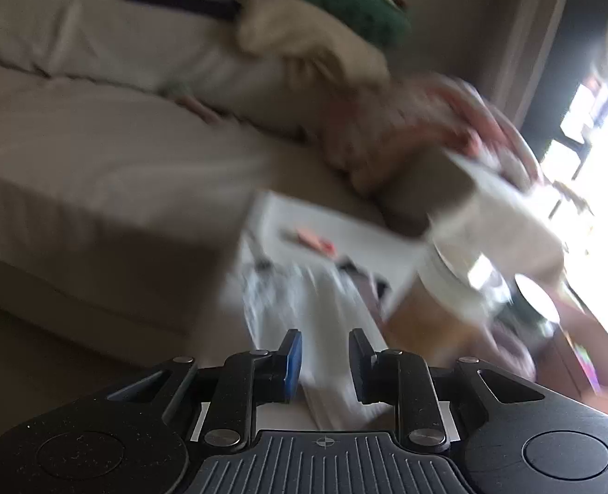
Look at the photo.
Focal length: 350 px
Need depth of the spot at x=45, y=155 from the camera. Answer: about 18.0 inches
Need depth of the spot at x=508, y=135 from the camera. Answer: about 24.7 inches
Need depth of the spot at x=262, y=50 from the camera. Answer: about 32.6 inches
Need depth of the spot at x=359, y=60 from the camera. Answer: about 33.7 inches
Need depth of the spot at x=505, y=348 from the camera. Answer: about 11.0 inches
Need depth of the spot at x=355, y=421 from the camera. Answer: about 8.0 inches
